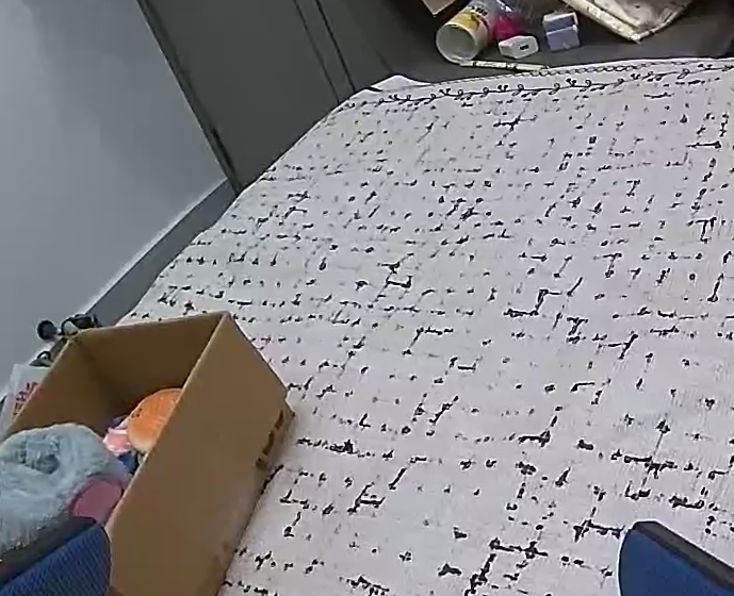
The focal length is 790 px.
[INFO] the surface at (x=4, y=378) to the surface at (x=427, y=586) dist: 1455 millimetres
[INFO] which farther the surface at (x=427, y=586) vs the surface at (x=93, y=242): the surface at (x=93, y=242)
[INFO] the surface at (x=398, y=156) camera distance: 799 millimetres
